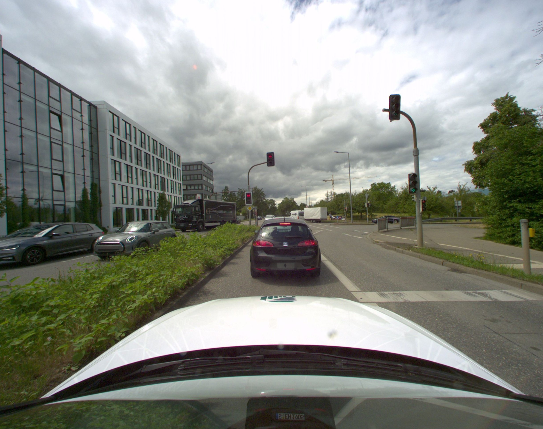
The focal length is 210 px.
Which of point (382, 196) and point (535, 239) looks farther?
point (382, 196)

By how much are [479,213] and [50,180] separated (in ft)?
141

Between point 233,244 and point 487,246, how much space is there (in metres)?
11.1

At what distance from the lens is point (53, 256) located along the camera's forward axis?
837 centimetres

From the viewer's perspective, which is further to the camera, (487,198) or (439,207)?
(439,207)

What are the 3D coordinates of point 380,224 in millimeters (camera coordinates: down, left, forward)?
(796, -8624, 16780)

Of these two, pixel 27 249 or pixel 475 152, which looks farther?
pixel 475 152

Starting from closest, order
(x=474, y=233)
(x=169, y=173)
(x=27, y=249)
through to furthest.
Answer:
(x=27, y=249) → (x=474, y=233) → (x=169, y=173)

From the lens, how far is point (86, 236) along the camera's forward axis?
32.1 feet

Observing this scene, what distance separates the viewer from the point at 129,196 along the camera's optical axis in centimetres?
3545

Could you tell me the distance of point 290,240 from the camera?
4962 millimetres

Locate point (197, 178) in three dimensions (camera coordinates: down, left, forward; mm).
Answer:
(-12034, 25194, 73738)

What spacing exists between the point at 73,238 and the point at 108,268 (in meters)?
6.47

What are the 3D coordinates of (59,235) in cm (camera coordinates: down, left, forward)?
(83, 836, 863)

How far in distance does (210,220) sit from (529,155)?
2405cm

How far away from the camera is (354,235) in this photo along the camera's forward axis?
51.4 feet

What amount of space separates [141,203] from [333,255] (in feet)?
132

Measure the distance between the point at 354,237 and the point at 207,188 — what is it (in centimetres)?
7253

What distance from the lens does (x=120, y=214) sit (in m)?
33.6

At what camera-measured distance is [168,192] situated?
4856 centimetres

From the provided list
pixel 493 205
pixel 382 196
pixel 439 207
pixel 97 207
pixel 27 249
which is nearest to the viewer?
pixel 27 249

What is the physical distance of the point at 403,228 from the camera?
19.1 meters

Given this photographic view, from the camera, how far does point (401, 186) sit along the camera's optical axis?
46.9 metres
